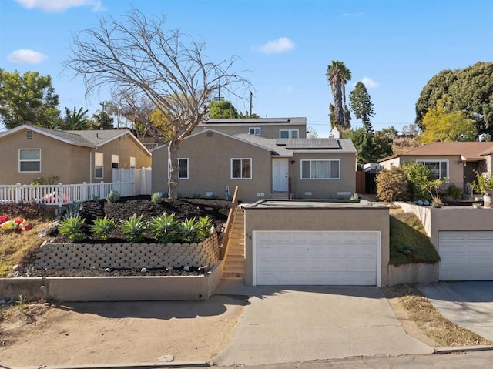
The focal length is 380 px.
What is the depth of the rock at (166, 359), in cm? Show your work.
Endpoints: (157, 358), (174, 358)
Real span: about 33.1 cm
Apparent span = 174 - 157 = 17 px
Depth = focal length * real span / apparent span = 380 * 33.1 / 17 = 739.9 cm
